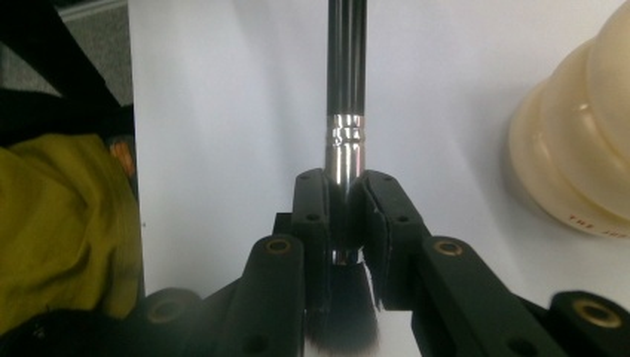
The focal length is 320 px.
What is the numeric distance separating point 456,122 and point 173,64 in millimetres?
210

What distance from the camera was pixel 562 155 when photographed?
15.9cm

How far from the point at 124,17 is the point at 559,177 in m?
1.38

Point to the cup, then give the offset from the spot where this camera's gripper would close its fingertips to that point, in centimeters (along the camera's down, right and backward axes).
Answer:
(587,149), offset (-1.9, 11.5, -3.3)

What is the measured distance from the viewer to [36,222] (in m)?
0.27

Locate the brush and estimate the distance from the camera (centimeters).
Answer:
[345,95], 8.4 centimeters

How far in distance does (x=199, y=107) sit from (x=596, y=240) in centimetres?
26.6

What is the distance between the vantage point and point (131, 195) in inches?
12.11

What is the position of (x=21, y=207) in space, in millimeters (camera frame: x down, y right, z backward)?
(25, -243, -266)

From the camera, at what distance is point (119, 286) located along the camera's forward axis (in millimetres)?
276

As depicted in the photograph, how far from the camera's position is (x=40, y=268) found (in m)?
0.25

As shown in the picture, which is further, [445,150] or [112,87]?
[112,87]

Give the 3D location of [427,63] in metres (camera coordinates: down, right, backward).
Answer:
(-0.082, 0.080, -0.230)

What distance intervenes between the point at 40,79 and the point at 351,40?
140.7 cm

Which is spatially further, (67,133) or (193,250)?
(67,133)

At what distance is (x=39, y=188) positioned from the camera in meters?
0.28

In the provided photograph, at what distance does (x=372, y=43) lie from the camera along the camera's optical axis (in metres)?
0.24

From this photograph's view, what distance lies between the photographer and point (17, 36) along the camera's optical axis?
1.104ft

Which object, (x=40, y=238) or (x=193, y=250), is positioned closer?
(x=193, y=250)
